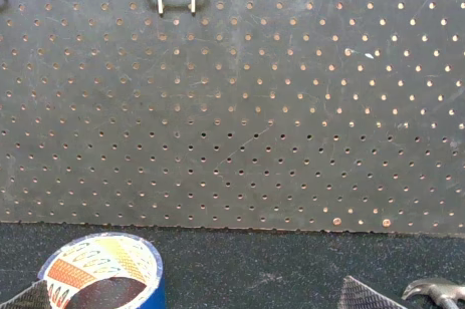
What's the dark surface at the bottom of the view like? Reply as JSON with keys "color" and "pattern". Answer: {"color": "black", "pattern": "speckled"}
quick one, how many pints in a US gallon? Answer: 8 pints
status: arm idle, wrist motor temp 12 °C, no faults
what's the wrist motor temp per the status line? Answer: 12 °C
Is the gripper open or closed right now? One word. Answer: Open
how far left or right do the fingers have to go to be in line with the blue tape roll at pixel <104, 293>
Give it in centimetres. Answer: left: 8.1
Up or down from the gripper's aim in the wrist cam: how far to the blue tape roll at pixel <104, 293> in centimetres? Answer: down: 14.7
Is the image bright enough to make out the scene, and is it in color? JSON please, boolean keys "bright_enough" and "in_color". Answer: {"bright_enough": true, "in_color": true}
